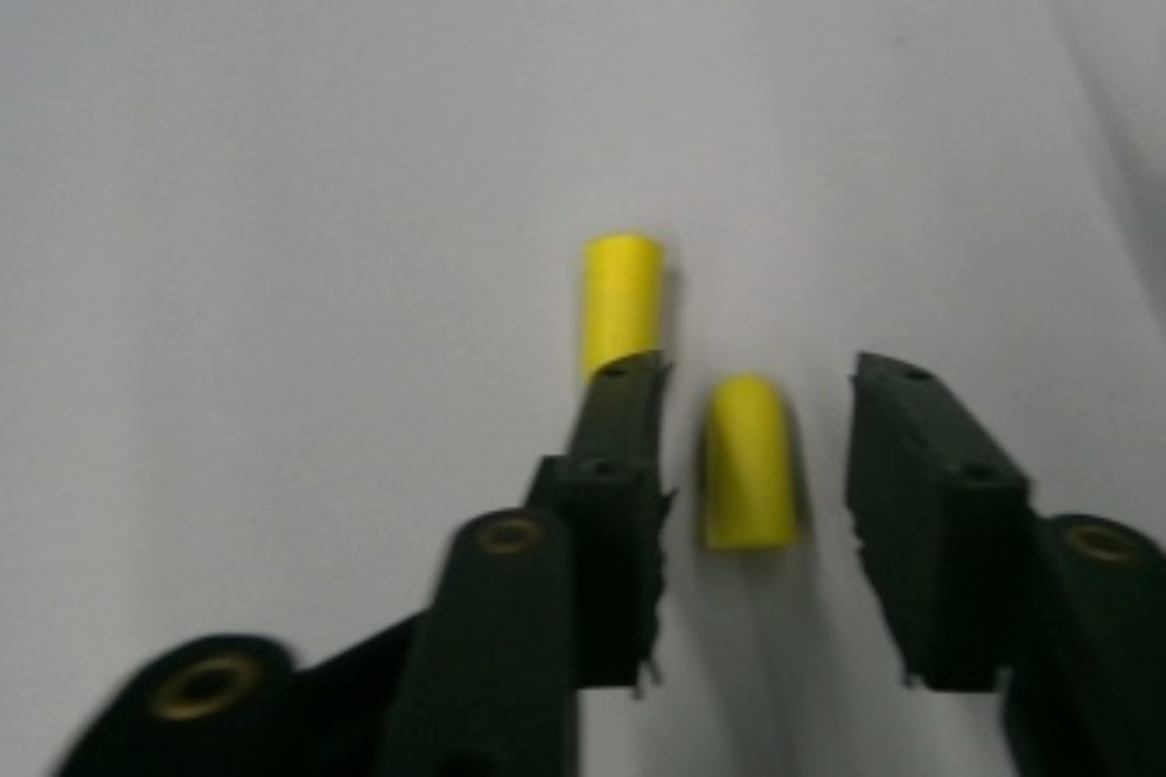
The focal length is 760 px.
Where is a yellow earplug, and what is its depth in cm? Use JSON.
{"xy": [747, 442], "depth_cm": 10.5}
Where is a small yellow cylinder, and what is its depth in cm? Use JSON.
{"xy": [625, 257], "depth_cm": 11.2}
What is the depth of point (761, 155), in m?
0.128
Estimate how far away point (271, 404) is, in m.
0.123
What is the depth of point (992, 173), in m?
0.124
